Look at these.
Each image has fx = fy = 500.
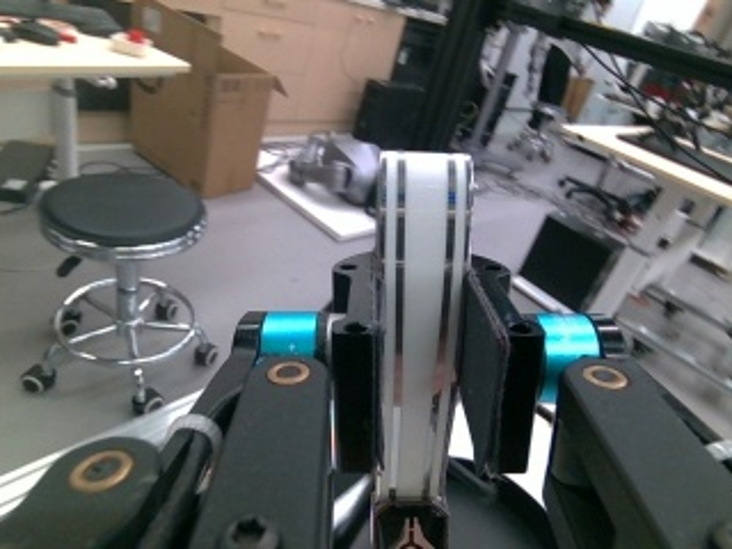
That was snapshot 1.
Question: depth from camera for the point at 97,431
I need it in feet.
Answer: 3.6 ft

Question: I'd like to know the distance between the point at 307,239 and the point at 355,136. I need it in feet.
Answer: 4.7 ft

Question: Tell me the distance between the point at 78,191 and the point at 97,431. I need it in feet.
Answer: 1.7 ft

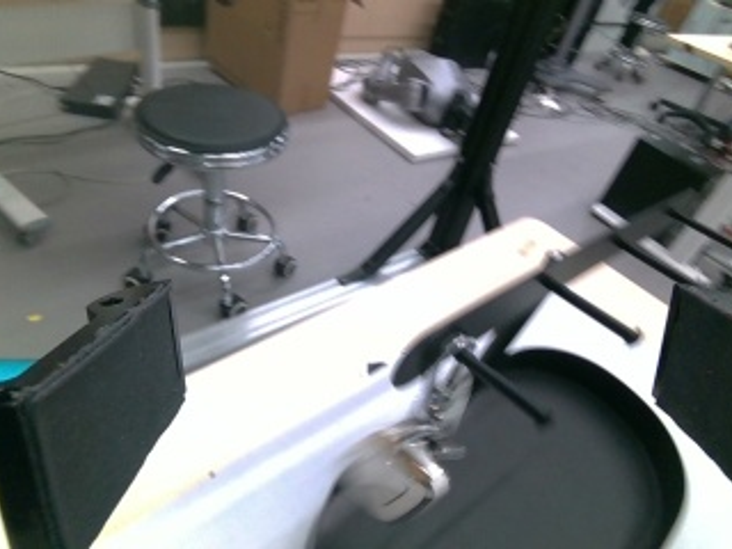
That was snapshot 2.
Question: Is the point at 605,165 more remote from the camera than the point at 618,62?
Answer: no

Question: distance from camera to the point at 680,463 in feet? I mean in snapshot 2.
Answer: 1.1 ft

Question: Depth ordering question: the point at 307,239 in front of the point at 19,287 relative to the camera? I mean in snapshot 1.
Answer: no

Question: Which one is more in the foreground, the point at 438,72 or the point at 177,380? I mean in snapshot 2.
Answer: the point at 177,380

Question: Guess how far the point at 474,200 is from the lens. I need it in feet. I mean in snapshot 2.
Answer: 4.6 ft

